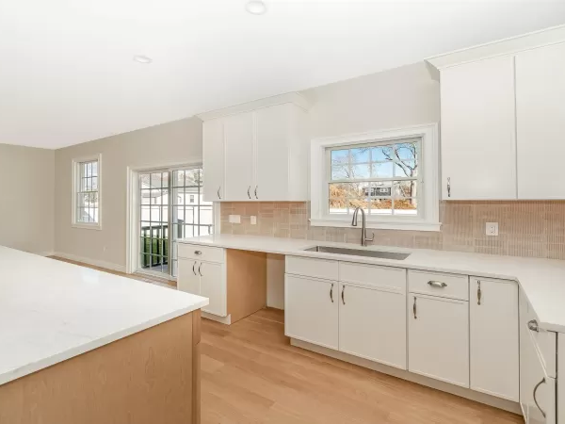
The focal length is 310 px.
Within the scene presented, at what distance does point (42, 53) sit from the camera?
95.5 inches

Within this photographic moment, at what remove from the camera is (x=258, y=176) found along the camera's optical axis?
3.26 metres

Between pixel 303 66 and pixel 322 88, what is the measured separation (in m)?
0.57

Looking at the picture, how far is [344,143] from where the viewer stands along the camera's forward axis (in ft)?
10.1

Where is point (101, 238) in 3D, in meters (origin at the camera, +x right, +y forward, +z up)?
(-3.38, 5.67, -0.50)

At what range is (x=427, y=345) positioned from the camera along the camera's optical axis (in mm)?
2069

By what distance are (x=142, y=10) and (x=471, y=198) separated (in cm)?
250

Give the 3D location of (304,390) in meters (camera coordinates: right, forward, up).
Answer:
(0.15, 2.11, -1.23)

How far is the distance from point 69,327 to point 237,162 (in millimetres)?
2620

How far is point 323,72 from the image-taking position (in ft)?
9.21

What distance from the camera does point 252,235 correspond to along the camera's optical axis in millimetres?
3702

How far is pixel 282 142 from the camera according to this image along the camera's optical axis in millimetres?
3101

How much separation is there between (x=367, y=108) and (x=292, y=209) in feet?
4.21

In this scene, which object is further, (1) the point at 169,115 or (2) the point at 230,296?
(1) the point at 169,115

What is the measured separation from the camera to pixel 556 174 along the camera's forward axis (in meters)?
1.92

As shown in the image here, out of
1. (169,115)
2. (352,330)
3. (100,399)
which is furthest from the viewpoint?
(169,115)

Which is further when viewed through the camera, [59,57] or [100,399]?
[59,57]

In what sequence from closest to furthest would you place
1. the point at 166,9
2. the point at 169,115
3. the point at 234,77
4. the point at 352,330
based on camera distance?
the point at 166,9 < the point at 352,330 < the point at 234,77 < the point at 169,115

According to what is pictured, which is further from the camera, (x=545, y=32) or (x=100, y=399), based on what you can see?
(x=545, y=32)

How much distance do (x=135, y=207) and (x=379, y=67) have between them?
4.36 m

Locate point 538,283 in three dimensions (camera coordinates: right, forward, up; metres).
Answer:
(1.35, 1.63, -0.37)

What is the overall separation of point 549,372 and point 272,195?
7.89ft

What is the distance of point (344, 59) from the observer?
258 cm
